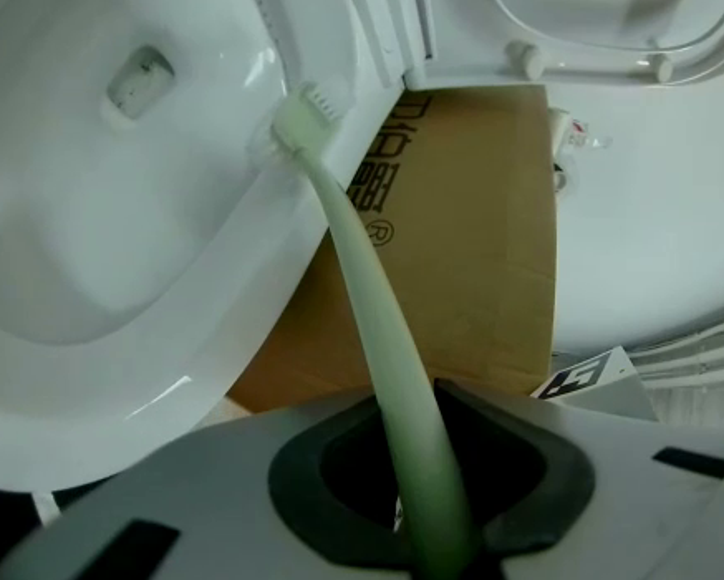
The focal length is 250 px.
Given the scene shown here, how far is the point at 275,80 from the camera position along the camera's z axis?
0.871 ft

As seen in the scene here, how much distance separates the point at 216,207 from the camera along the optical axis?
270 mm

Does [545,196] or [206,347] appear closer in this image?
[206,347]

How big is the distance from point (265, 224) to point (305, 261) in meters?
0.048

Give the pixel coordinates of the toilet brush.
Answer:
[370,309]

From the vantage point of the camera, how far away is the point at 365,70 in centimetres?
22.3

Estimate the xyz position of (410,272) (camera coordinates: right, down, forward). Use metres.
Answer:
(0.047, -0.017, 0.246)

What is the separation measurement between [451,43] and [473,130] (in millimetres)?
125

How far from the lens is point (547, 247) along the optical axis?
8.19 inches

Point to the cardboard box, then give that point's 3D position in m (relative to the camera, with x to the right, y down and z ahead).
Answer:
[459, 244], at (0.098, -0.046, 0.237)

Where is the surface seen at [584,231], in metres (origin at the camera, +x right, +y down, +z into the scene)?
(0.830, -0.206, 0.691)

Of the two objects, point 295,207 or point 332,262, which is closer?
point 295,207

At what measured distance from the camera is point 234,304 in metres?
0.192

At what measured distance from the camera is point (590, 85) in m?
0.178

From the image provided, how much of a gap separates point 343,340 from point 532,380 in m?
0.178

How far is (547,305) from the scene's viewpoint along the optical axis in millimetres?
194

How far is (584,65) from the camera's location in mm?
164

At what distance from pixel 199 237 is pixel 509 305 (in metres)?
0.327
